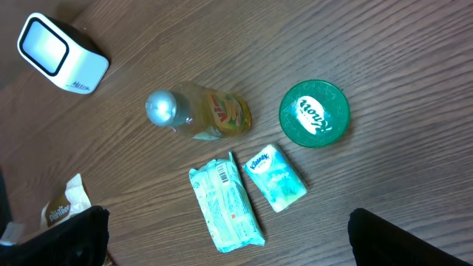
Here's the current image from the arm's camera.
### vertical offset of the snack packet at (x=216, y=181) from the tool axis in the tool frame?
down by 131 millimetres

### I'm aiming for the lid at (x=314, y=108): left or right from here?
right

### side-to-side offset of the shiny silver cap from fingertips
left by 56 millimetres

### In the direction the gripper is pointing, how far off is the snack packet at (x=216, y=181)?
205 millimetres

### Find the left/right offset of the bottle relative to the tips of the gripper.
left by 29 millimetres

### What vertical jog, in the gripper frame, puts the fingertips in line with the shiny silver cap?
up by 11 millimetres

